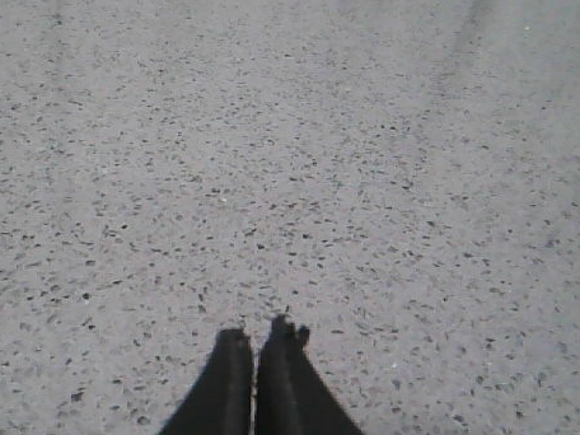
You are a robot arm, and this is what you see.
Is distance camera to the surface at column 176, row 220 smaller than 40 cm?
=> yes
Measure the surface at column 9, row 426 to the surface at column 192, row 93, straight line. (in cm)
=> roughly 17.7 cm
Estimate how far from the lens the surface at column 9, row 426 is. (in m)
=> roughly 0.143 m
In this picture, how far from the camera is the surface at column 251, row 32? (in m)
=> roughly 0.353 m
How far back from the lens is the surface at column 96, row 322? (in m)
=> roughly 0.170 m
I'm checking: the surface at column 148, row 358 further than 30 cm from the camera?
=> no
